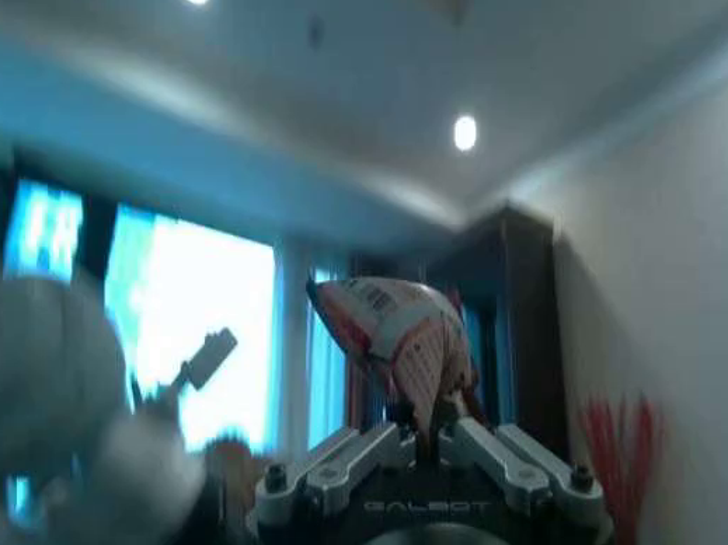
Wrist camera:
From the camera, how far is point x=651, y=159?
Answer: 194cm
Depth reading at point x=675, y=194?
Answer: 183cm
Find the distance between point x=300, y=388 and the camera.
Answer: 327cm
